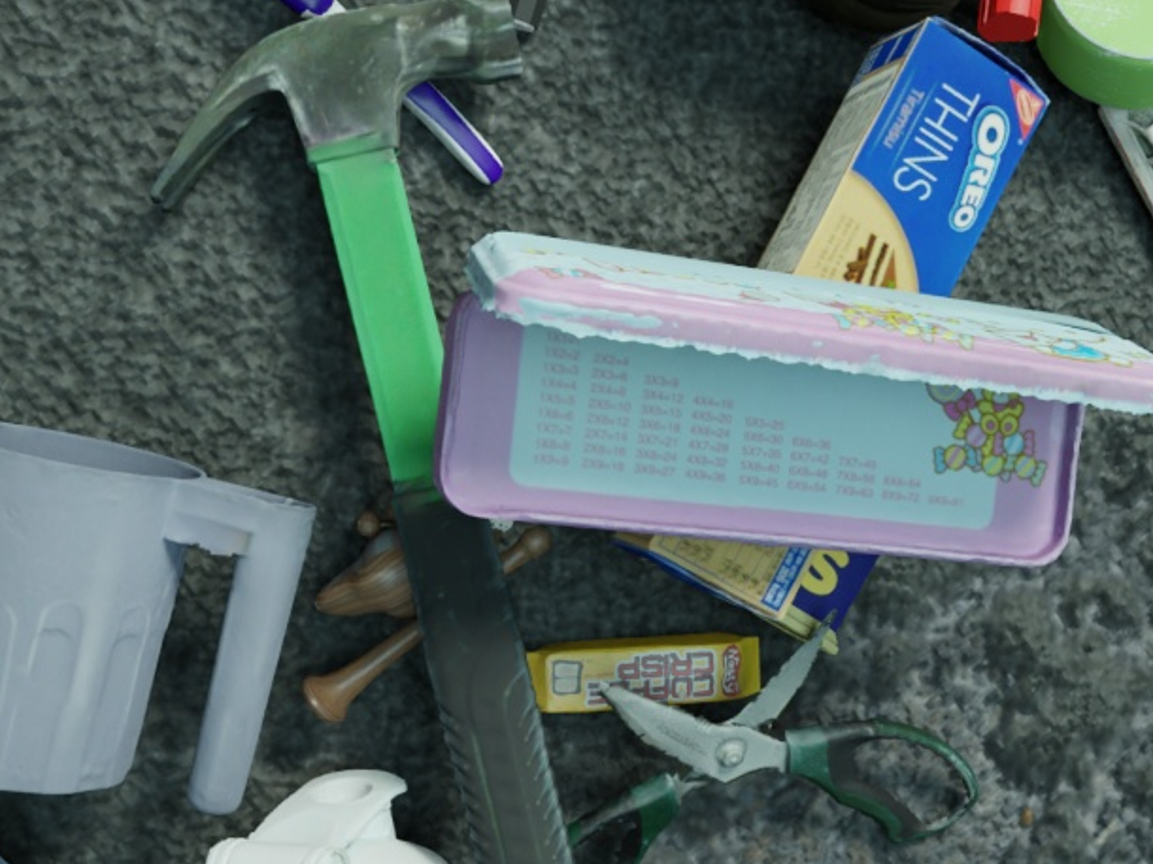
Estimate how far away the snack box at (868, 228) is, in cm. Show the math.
Edge pixels: (990, 44), (715, 597)
True size ≈ 21.3 cm
Size in pixels = √((990 - 715)² + (597 - 44)²) = 618 px
Focal length ≈ 1730 px
Distance = focal length · true size / size in pixels = 1730 · 21.3 / 618 = 59.6 cm
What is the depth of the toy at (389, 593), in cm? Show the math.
Edge pixels: (314, 713), (541, 525)
True size ≈ 10.5 cm
Size in pixels = √((541 - 314)² + (713 - 525)²) = 295 px
Distance = focal length · true size / size in pixels = 1730 · 10.5 / 295 = 61.6 cm
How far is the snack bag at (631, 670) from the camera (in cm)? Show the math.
Edge pixels: (531, 680), (761, 664)
True size ≈ 8.8 cm
Size in pixels = √((761 - 531)² + (680 - 664)²) = 231 px
Distance = focal length · true size / size in pixels = 1730 · 8.8 / 231 = 65.9 cm
